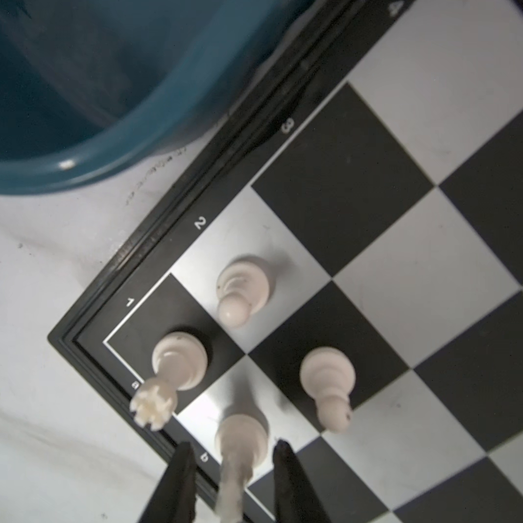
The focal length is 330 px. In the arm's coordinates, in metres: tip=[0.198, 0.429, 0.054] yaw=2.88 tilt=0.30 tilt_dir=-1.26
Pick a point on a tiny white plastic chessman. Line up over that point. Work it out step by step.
Tiny white plastic chessman: at (179, 356)
Where the gripper would land: (231, 442)
Offset right in the picture ≈ -0.017 m
Offset up in the picture ≈ 0.024 m
Picture right, in the arm's axes = (cos(yaw), sin(yaw)) = (cos(2.88), sin(2.88)) = (-0.966, 0.259)
Picture up, in the arm's axes = (-sin(yaw), cos(yaw)) = (-0.259, -0.966)
Move = offset right × picture right + offset up × picture up = -0.017 × (-0.966, 0.259) + 0.024 × (-0.259, -0.966) = (0.010, -0.028) m
Goal = tip + move = (0.198, 0.429) + (0.010, -0.028) = (0.208, 0.401) m
Length of the move = √(0.010² + (-0.028)²) = 0.030 m
Lined up to begin with (within 0.02 m)? 0.030 ≥ 0.02, so no
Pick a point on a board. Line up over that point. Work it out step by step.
Board: at (456, 172)
Where the gripper would land: (231, 442)
Offset right in the picture ≈ 0.058 m
Offset up in the picture ≈ 0.076 m
Picture right, in the arm's axes = (cos(yaw), sin(yaw)) = (cos(2.88), sin(2.88)) = (-0.966, 0.259)
Picture up, in the arm's axes = (-sin(yaw), cos(yaw)) = (-0.259, -0.966)
Move = offset right × picture right + offset up × picture up = 0.058 × (-0.966, 0.259) + 0.076 × (-0.259, -0.966) = (-0.076, -0.058) m
Goal = tip + move = (0.198, 0.429) + (-0.076, -0.058) = (0.122, 0.371) m
Length of the move = √((-0.076)² + (-0.058)²) = 0.096 m
Lined up to begin with (within 0.02 m)? 0.096 ≥ 0.02, so no
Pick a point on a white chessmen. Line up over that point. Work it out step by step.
White chessmen: at (244, 280)
Where the gripper would land: (231, 442)
Offset right in the picture ≈ 0.004 m
Offset up in the picture ≈ 0.048 m
Picture right, in the arm's axes = (cos(yaw), sin(yaw)) = (cos(2.88), sin(2.88)) = (-0.966, 0.259)
Picture up, in the arm's axes = (-sin(yaw), cos(yaw)) = (-0.259, -0.966)
Move = offset right × picture right + offset up × picture up = 0.004 × (-0.966, 0.259) + 0.048 × (-0.259, -0.966) = (-0.016, -0.045) m
Goal = tip + move = (0.198, 0.429) + (-0.016, -0.045) = (0.182, 0.384) m
Length of the move = √((-0.016)² + (-0.045)²) = 0.048 m
Lined up to begin with (within 0.02 m)? 0.048 ≥ 0.02, so no
